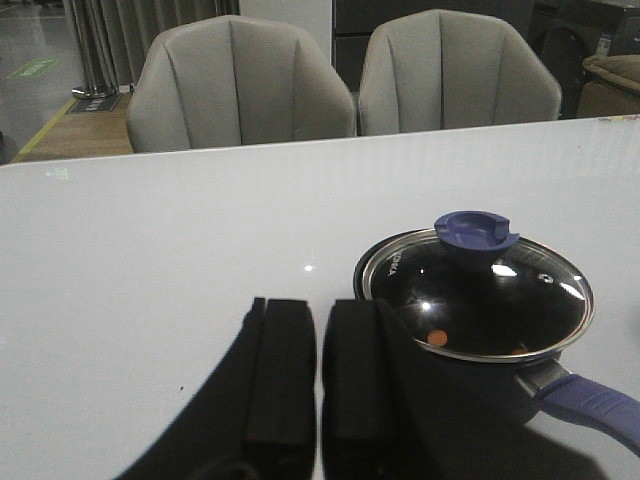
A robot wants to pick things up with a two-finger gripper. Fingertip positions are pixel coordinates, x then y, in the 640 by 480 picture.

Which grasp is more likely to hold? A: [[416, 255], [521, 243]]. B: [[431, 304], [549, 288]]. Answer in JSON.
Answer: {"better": "A", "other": "slips"}

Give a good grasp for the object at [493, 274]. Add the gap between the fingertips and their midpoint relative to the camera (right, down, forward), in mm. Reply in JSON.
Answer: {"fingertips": [[419, 252], [531, 262]], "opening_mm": 82, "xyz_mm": [119, 29, 385]}

